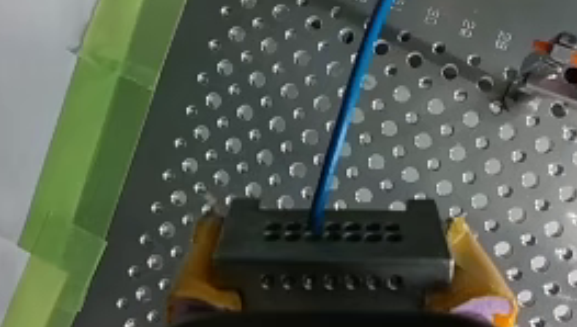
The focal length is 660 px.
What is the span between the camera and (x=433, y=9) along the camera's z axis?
0.354 m

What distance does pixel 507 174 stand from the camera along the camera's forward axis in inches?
13.77

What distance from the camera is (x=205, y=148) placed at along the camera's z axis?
1.253 feet

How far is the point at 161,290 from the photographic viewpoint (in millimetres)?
391

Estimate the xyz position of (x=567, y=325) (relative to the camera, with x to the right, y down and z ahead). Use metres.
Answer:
(0.148, 0.087, 0.348)

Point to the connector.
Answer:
(332,240)

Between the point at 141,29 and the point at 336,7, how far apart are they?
0.114 metres

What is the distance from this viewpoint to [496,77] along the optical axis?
0.349m

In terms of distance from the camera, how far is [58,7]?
0.396 meters

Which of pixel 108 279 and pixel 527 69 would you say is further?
pixel 108 279

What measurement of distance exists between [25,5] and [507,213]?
304 millimetres

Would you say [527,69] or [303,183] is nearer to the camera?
[527,69]

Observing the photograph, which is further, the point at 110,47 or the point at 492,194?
the point at 110,47

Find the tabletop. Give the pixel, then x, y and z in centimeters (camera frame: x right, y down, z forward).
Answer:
[470, 154], at (9.9, -0.5, 35.3)

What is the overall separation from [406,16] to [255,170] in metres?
0.120

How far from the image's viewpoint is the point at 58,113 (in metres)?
0.398

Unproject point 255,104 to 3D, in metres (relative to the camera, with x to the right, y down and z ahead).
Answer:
(-0.019, -0.034, 0.375)

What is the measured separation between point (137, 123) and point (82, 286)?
0.102 m

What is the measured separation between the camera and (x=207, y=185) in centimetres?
38.3
